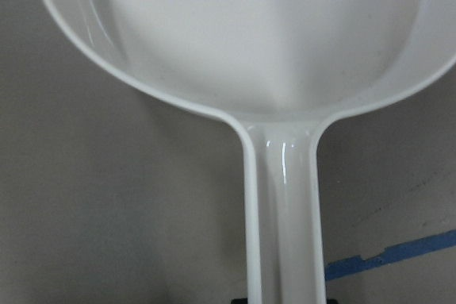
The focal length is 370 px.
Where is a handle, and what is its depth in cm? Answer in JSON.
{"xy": [284, 245], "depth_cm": 15.2}
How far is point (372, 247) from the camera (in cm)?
22.5
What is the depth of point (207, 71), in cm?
20.9
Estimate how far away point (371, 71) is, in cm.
20.9
